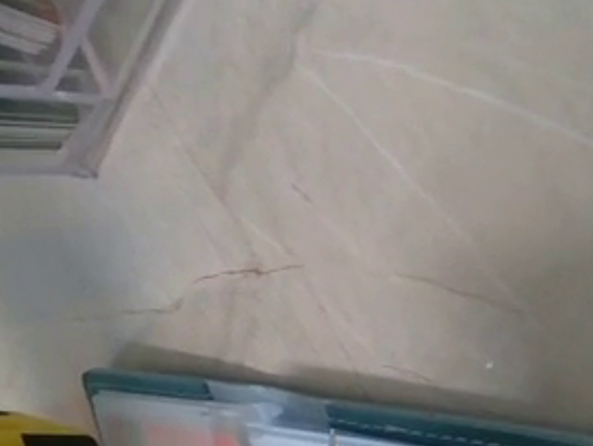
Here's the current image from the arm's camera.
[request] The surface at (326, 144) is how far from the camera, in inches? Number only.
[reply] 5.5
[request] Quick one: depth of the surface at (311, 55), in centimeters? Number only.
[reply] 13.7
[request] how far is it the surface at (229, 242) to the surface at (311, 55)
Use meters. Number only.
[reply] 0.047
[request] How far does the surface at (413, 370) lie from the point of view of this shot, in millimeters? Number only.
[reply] 136
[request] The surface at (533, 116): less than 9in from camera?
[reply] Yes.
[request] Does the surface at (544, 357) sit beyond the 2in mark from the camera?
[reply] Yes.
